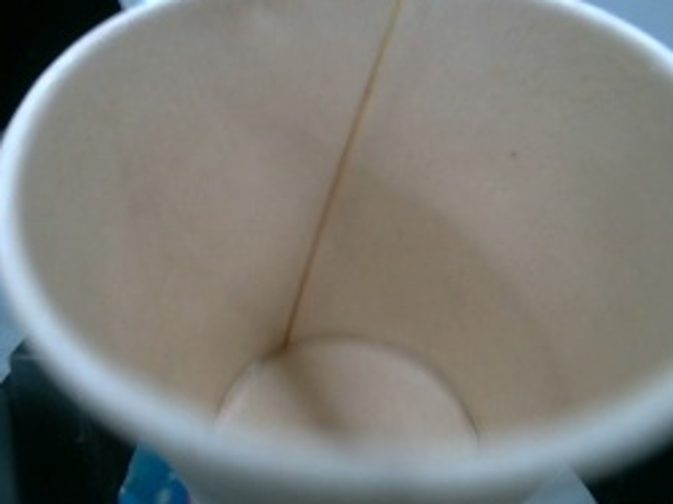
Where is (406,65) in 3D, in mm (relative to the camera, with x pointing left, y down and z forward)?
(-12, -32, 102)

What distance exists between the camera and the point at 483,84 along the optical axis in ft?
0.32

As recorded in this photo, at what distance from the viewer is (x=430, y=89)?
103 mm

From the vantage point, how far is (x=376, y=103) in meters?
0.11

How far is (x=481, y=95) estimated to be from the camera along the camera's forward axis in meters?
0.10

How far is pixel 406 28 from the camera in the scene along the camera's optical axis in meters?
0.10

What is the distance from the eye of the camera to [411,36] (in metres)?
0.10

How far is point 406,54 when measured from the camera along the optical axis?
0.10 m

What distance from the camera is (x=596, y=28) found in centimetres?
8.4

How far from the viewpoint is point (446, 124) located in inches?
4.22

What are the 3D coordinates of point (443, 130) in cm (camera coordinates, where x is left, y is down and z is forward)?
(-1.9, -2.2, 10.8)
